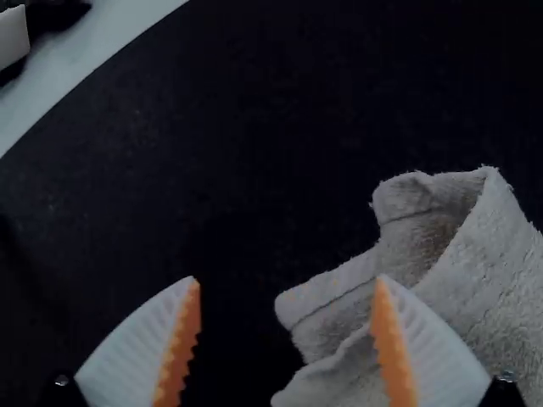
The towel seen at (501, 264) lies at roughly 14.3 cm from the camera.
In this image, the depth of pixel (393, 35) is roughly 29.1 cm.
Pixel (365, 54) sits 29.0 cm from the camera.
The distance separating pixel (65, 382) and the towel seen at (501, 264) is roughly 13.7 cm.
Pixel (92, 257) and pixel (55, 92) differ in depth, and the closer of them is pixel (92, 257).
